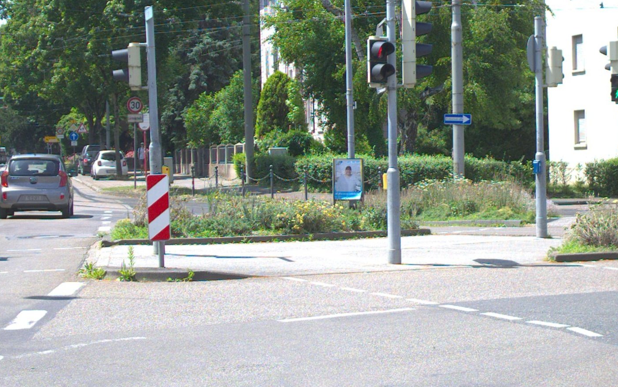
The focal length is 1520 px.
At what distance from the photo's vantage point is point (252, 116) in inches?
2798

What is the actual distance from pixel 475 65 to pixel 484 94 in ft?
9.24

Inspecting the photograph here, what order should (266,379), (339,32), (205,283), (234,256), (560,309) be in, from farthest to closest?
(339,32) > (234,256) > (205,283) > (560,309) > (266,379)

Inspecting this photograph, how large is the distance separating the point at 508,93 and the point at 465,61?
95.5 inches

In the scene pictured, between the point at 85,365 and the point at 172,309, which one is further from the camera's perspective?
the point at 172,309

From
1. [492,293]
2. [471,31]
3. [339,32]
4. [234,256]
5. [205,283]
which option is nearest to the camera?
[492,293]

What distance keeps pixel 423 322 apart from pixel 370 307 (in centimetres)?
115

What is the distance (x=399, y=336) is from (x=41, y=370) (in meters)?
3.04

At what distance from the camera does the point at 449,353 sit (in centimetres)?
1116

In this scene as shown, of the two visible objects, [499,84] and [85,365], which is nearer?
[85,365]

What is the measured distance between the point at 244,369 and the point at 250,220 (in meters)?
13.4

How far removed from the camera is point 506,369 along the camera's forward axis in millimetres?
10370

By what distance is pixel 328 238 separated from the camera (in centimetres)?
2386

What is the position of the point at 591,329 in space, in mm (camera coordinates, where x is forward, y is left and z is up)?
(12379, -2302, -1101)

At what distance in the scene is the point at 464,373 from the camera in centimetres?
1014

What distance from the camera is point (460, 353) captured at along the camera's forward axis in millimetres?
11103

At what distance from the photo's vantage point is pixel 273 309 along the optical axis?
46.1ft

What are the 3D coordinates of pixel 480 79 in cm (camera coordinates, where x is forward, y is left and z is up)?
(4795, -541, 358)

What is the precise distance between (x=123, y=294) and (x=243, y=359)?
4883 mm

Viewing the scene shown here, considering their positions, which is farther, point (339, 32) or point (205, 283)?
point (339, 32)

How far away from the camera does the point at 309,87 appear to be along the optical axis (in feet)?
216

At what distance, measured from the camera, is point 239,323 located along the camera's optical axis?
1300 cm

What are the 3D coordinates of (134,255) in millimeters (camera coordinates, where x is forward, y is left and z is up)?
(20707, 2367, -837)
